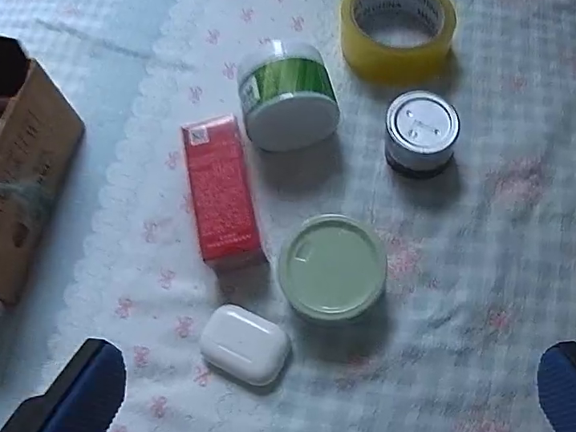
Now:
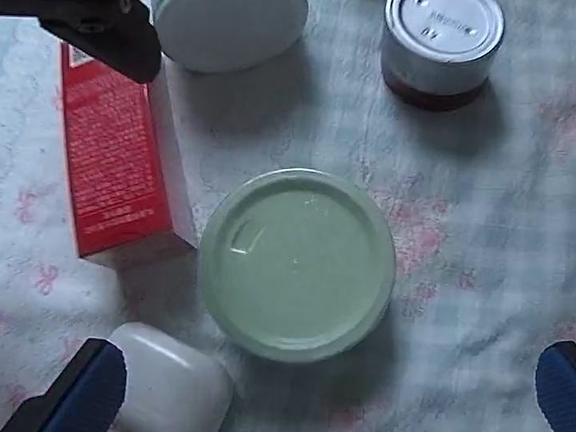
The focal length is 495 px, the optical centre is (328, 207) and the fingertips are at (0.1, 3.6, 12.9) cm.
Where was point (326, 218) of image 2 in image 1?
[349, 243]
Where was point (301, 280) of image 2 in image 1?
[334, 276]
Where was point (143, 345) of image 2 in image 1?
[234, 318]
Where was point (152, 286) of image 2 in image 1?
[240, 283]
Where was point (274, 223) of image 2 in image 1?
[320, 244]
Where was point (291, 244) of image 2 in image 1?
[329, 257]
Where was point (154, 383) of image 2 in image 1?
[243, 339]
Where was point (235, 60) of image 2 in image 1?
[293, 144]
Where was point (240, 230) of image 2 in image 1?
[301, 248]
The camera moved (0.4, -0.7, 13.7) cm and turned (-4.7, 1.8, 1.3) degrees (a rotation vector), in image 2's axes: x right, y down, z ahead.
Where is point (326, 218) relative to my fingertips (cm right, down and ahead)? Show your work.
Match in image 1: (349, 243)
Lens distortion: small
Corrected for the turn = (349, 243) rotated by (4.7, -1.8, -1.3) degrees = (334, 202)
Disparity in y = 202 - 218 = -16 px
Pixels from centre = 202 - 207 = -5 px
Depth = (focal length × move down - pixels from centre × move ahead) / disparity = (495 × (-0.7) - (-5) × 13.7) / (-16) = (-346.5 - (-68.5)) / (-16) = -278 / (-16) = 17.4 cm
Right of the camera = (x - centre x) × depth / focal length = (326 - 328) × 17.4 / 495 = -0.1 cm
Down from the camera = (y - centre y) × depth / focal length = (218 - 207) × 17.4 / 495 = 0.4 cm
From the fingertips = (right, down, depth) - fingertips = (-0.1, 0.4, 17.4) - (0.1, 3.6, 12.9) = (-0.2, -3.2, 4.5) cm
Between the fingers? no
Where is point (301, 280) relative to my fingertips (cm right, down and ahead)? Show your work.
Match in image 1: (334, 276)
Lens distortion: small
Corrected for the turn = (334, 276) rotated by (4.7, -1.8, -1.3) degrees = (320, 235)
Disparity in y = 235 - 280 = -45 px
Pixels from centre = 235 - 207 = 28 px
Depth = (focal length × move down - pixels from centre × move ahead) / disparity = (495 × (-0.7) - 28 × 13.7) / (-45) = (-346.5 - 383.6) / (-45) = -730.1 / (-45) = 16.2 cm
Right of the camera = (x - centre x) × depth / focal length = (301 - 328) × 16.2 / 495 = -0.9 cm
Down from the camera = (y - centre y) × depth / focal length = (280 - 207) × 16.2 / 495 = 2.4 cm
From the fingertips = (right, down, depth) - fingertips = (-0.9, 2.4, 16.2) - (0.1, 3.6, 12.9) = (-1.0, -1.2, 3.3) cm
Between the fingers? no
